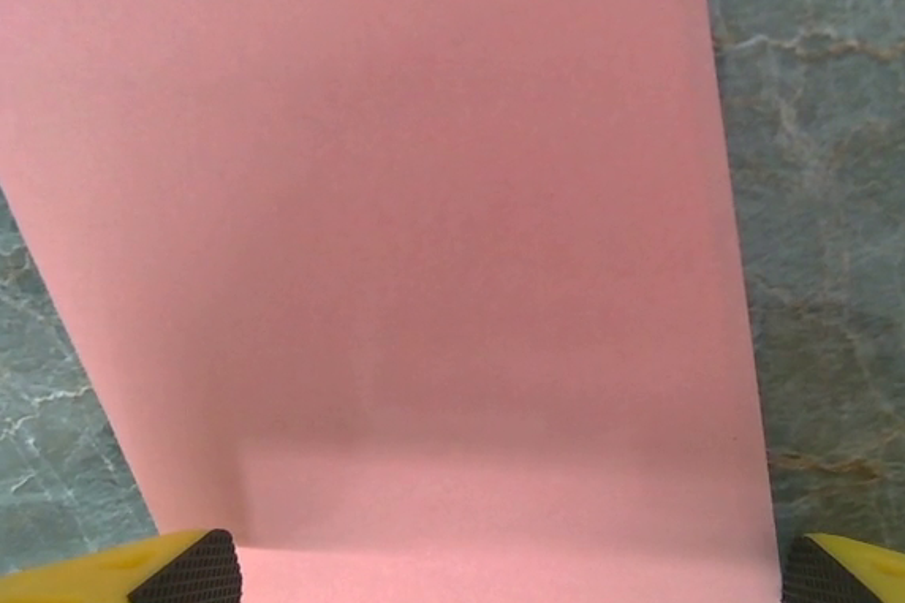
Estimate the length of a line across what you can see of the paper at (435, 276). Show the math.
True size: about 10.0 cm
Opposite edges: (66, 326), (736, 236)
Apparent size = sqrt((736 - 66)^2 + (326 - 236)^2) = 676 px
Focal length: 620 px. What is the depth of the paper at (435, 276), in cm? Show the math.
Depth = focal length * true size / apparent size = 620 * 10.0 / 676 = 9.2 cm
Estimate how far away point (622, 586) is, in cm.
9.8
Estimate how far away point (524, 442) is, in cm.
9.2
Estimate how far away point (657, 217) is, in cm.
7.9
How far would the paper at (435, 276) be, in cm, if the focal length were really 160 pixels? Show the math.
Depth = focal length * true size / apparent size = 160 * 10.0 / 676 = 2.4 cm
